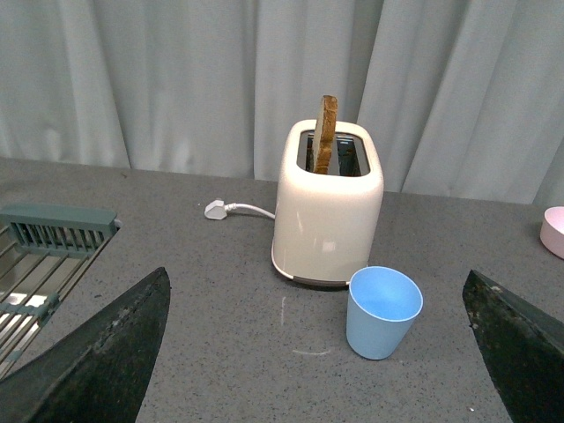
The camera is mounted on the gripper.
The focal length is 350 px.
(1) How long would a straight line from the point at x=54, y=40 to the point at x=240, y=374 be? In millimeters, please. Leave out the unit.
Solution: 661
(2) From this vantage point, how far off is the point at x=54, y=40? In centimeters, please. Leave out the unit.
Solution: 63.0
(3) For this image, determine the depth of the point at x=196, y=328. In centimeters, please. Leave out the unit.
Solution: 42.3
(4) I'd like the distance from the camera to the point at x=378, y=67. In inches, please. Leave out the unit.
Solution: 23.2
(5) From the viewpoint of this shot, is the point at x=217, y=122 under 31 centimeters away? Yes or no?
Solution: no
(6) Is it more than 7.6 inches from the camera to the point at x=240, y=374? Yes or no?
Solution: yes
